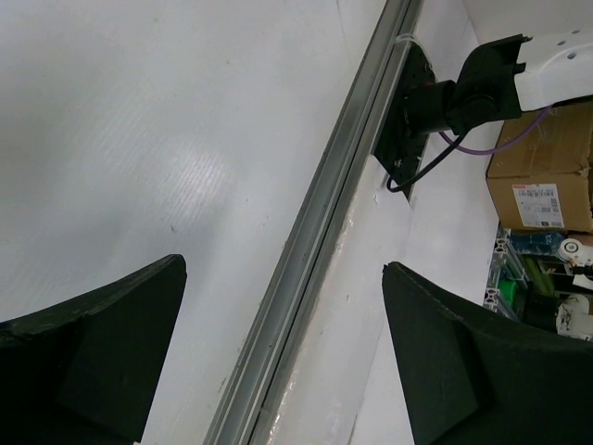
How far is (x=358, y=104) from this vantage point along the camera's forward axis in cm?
43.9

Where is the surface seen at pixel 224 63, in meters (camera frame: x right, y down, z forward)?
(-0.059, -0.134, 0.300)

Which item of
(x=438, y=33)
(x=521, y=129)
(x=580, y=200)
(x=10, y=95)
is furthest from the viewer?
(x=521, y=129)

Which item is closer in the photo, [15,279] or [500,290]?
[15,279]

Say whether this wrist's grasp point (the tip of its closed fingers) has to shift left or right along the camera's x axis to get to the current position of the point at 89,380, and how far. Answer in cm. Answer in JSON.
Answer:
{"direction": "left", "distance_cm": 4.1}

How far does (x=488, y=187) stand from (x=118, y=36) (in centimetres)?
74.6

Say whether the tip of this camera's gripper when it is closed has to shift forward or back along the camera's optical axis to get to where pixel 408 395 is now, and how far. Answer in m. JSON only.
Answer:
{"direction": "back", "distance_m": 0.034}

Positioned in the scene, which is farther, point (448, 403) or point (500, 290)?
point (500, 290)

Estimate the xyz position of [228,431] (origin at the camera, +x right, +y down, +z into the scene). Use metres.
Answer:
(-0.059, 0.177, 0.311)

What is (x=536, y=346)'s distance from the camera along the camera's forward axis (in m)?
0.061

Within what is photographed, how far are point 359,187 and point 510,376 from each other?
14.77 inches

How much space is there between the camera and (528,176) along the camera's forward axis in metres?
0.693

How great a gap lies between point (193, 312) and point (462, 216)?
1.828 ft

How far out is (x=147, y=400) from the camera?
11.6 centimetres

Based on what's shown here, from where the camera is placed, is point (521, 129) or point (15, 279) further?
point (521, 129)

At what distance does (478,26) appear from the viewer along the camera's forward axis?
25.74 inches

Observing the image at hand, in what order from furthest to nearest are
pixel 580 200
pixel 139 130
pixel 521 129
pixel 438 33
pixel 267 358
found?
pixel 521 129
pixel 580 200
pixel 438 33
pixel 267 358
pixel 139 130

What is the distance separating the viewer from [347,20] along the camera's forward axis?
0.416m

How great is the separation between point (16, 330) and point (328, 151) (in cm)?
35.4

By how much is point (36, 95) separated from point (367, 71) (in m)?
0.362

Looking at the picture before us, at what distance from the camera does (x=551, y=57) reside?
353 millimetres

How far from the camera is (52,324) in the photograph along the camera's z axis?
7.6cm

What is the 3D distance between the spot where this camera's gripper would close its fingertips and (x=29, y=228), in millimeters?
160

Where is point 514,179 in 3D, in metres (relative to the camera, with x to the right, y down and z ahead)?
(0.432, -0.092, 0.715)

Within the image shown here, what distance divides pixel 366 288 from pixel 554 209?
1.717ft

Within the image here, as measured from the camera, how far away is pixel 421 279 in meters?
0.119

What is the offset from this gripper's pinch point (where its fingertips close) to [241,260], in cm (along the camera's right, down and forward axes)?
(-4.2, 1.4, 16.7)
